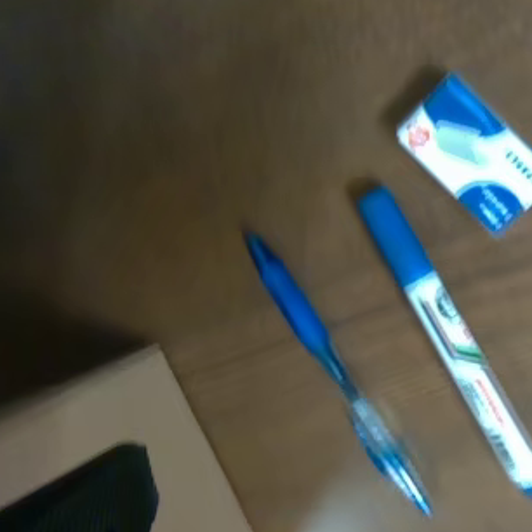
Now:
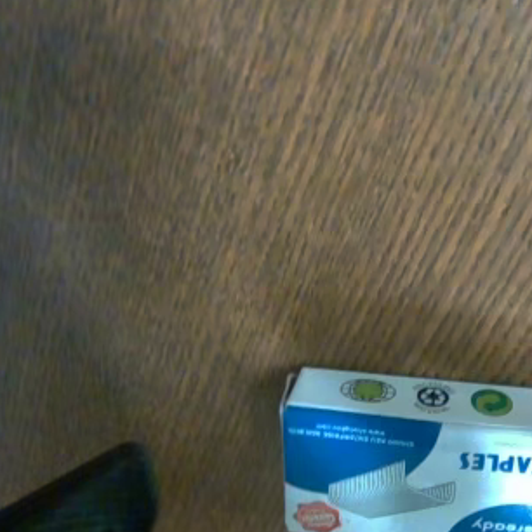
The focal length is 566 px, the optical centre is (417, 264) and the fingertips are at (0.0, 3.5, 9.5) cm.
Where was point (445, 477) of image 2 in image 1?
[491, 152]
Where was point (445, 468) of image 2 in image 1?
[494, 147]
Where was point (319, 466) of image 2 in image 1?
[443, 107]
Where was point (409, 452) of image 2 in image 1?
[486, 128]
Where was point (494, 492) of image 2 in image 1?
[504, 177]
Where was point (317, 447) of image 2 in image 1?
[450, 97]
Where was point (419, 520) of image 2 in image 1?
[461, 168]
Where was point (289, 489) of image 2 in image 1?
[420, 110]
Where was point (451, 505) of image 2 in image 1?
[482, 169]
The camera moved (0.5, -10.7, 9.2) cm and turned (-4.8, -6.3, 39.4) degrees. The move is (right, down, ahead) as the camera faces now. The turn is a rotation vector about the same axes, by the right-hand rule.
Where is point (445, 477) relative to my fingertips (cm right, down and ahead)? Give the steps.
Match in image 1: (491, 152)
Lens distortion: small
With the camera's turn undone = (491, 152) rotated by (4.8, 6.3, -39.4) degrees = (445, 60)
Shift in y = 60 − 477 = -417 px
Pixels from centre = 60 − 264 = -204 px
Depth = (focal length × move down − pixels from centre × move ahead) ÷ shift = (566 × (-10.7) − (-204) × 9.2) ÷ (-417) = (-6056.2 − (-1876.8)) ÷ (-417) = -4179.4 ÷ (-417) = 10.0 cm
Right of the camera = (x − centre x) × depth ÷ focal length = (445 − 417) × 10.0 ÷ 566 = 0.5 cm
Down from the camera = (y − centre y) × depth ÷ focal length = (477 − 264) × 10.0 ÷ 566 = 3.8 cm
From the fingertips = (right, down, depth) − fingertips = (0.5, 3.8, 10.0) − (0.0, 3.5, 9.5) = (0.5, 0.3, 0.5) cm
If I closed now, would that point be between the fingertips? yes
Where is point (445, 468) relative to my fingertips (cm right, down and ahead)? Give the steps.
Match in image 1: (494, 147)
Lens distortion: small
With the camera's turn undone = (494, 147) rotated by (4.8, 6.3, -39.4) degrees = (444, 54)
Shift in y = 54 − 468 = -414 px
Pixels from centre = 54 − 264 = -210 px
Depth = (focal length × move down − pixels from centre × move ahead) ÷ shift = (566 × (-10.7) − (-210) × 9.2) ÷ (-414) = (-6056.2 − (-1932)) ÷ (-414) = -4124.2 ÷ (-414) = 10.0 cm
Right of the camera = (x − centre x) × depth ÷ focal length = (445 − 417) × 10.0 ÷ 566 = 0.5 cm
Down from the camera = (y − centre y) × depth ÷ focal length = (468 − 264) × 10.0 ÷ 566 = 3.6 cm
From the fingertips = (right, down, depth) − fingertips = (0.5, 3.6, 10.0) − (0.0, 3.5, 9.5) = (0.5, 0.1, 0.5) cm
If I closed now, would that point be between the fingertips? yes
